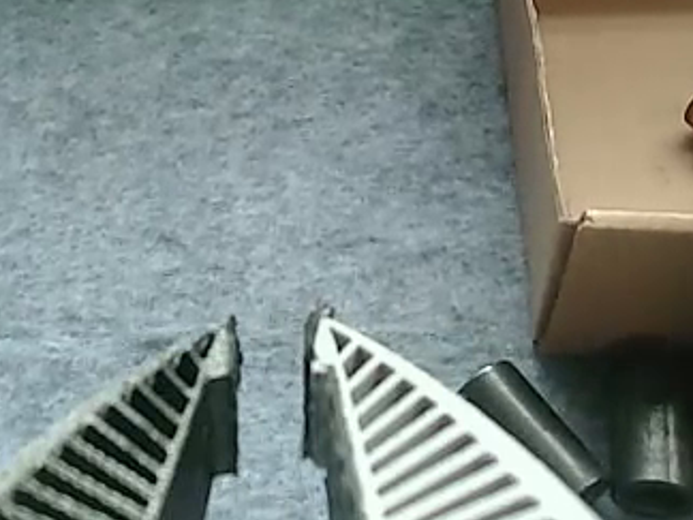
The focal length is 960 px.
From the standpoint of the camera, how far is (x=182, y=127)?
296 mm

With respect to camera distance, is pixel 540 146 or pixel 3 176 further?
pixel 3 176

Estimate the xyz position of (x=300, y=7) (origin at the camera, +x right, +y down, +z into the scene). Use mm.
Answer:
(-16, -88, 330)

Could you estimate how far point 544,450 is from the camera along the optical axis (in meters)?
0.214

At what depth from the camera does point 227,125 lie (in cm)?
29.5

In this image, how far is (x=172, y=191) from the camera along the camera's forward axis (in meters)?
0.279

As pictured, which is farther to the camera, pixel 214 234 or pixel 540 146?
pixel 214 234

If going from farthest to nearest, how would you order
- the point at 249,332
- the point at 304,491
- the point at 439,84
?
the point at 439,84 → the point at 249,332 → the point at 304,491

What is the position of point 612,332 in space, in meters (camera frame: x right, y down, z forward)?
(0.062, 0.017, 0.232)

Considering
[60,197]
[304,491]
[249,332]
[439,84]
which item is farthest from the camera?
[439,84]

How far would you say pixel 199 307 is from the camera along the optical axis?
255mm

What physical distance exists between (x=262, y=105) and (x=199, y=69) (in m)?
0.028

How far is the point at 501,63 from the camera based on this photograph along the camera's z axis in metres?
0.310

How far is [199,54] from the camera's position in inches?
12.45

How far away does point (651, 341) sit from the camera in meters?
0.234

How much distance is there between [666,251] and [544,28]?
133mm

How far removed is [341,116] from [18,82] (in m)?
0.108

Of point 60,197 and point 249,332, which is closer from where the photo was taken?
point 249,332

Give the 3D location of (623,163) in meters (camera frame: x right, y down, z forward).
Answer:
(0.079, -0.028, 0.281)

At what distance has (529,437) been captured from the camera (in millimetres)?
216

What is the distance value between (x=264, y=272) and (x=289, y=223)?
18 mm

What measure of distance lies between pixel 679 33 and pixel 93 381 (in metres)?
0.212

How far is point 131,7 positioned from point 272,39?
2.15 inches
